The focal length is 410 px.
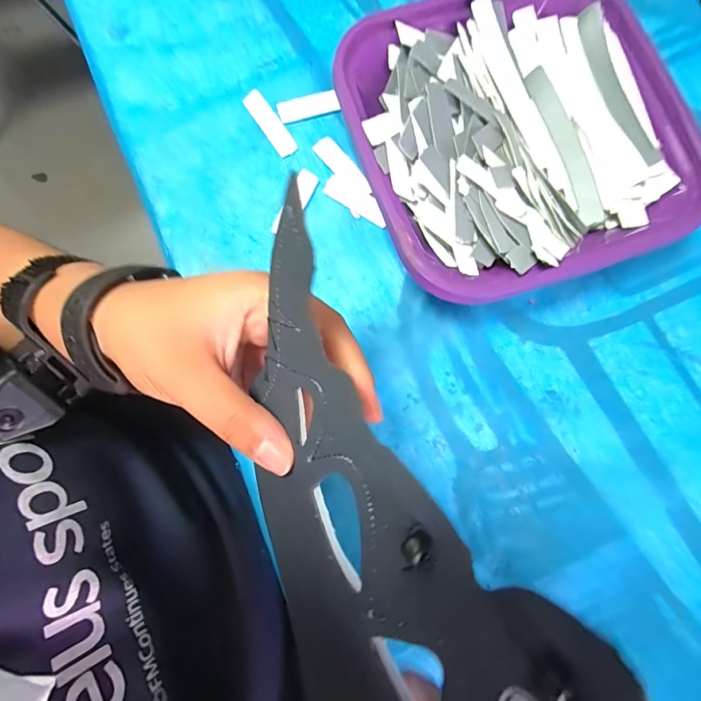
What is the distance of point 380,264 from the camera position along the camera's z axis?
25.9cm

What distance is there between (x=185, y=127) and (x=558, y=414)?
296mm

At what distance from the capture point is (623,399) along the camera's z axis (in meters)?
0.242

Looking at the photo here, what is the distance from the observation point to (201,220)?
0.261 metres

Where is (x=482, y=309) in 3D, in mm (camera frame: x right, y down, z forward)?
(79, -24, 248)

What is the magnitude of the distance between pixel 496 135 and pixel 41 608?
0.346 meters

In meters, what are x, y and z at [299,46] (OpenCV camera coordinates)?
(-0.036, -0.215, 0.301)

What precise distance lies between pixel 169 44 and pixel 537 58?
0.803 feet

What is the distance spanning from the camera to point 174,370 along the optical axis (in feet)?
0.516

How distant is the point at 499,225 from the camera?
230 mm

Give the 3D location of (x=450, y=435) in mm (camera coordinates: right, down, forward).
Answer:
(57, 49, 234)

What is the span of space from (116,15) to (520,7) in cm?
27.4

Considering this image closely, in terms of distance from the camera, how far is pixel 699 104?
0.962 ft

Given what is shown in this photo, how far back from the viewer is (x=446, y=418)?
234mm

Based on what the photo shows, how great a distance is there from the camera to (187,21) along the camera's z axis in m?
0.300

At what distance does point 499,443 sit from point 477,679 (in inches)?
5.50

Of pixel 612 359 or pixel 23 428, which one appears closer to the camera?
pixel 23 428

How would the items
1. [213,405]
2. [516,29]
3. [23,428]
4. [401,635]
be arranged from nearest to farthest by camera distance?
[401,635] < [213,405] < [23,428] < [516,29]

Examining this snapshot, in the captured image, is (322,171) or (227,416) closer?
(227,416)

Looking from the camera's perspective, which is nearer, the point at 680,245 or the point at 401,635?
the point at 401,635

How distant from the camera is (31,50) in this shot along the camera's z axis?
119.7 centimetres

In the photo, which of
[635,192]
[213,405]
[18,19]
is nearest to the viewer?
[213,405]

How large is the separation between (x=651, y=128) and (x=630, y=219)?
0.185ft
